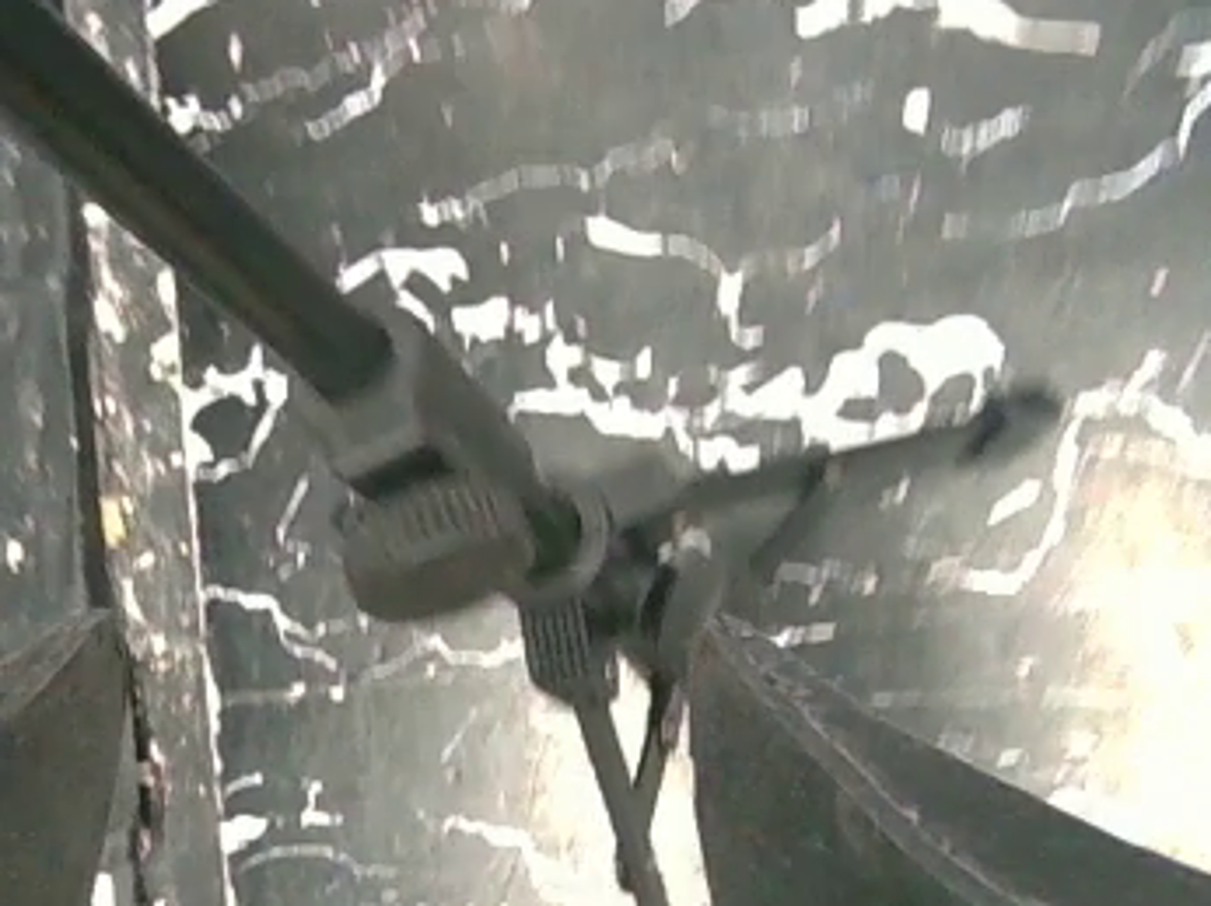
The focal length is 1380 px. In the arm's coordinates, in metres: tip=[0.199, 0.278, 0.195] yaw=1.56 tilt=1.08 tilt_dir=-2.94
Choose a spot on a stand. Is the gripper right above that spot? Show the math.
Stand: at (610, 568)
Where the gripper would land: (554, 669)
Offset right in the image: about 0.008 m
Offset up in the image: about 0.015 m
Image right, in the arm's axes = (cos(yaw), sin(yaw)) = (cos(1.56), sin(1.56)) = (0.011, 1.000)
Image up, in the arm's axes = (-sin(yaw), cos(yaw)) = (-1.000, 0.011)
Move = offset right * image right + offset up * image up = 0.008 * (0.011, 1.000) + 0.015 * (-1.000, 0.011) = (-0.015, 0.008) m
Target = tip + move = (0.199, 0.278) + (-0.015, 0.008) = (0.184, 0.286) m
Length of the move = sqrt((-0.015)^2 + 0.008^2) = 0.017 m
Lined up (within 0.02 m)? 0.017 < 0.02, so yes
